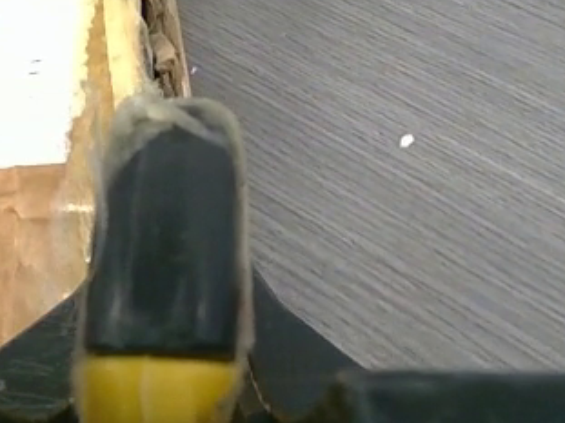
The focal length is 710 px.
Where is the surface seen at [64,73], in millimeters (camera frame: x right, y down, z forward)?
(-56, -35, 175)

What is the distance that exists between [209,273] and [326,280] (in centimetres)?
16.8

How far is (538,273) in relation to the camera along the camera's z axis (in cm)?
23.4

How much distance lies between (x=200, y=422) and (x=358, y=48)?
0.713 ft

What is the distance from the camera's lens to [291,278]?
232 millimetres

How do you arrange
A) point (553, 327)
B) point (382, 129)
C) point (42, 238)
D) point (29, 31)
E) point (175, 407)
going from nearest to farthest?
point (175, 407)
point (42, 238)
point (29, 31)
point (553, 327)
point (382, 129)

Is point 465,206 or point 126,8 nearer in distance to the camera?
point 126,8

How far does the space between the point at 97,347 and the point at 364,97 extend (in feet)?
0.677

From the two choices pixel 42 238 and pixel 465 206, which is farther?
pixel 465 206

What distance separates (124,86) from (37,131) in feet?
0.081

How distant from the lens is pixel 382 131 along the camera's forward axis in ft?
0.827

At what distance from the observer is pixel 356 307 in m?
0.229

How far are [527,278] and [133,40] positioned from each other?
14.2 centimetres

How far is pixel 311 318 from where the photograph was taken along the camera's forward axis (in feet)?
0.746

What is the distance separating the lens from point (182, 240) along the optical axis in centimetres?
6.5

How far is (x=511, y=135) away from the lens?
0.827 feet

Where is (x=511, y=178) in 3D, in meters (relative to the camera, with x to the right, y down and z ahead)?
(0.075, -0.011, 0.246)

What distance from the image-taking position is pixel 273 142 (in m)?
0.250

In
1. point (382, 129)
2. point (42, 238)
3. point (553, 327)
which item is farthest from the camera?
point (382, 129)

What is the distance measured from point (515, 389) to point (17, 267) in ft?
0.450

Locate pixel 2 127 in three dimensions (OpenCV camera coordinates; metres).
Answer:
(-0.069, -0.021, 0.167)

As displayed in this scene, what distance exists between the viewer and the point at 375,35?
0.876 ft

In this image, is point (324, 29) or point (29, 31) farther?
point (324, 29)
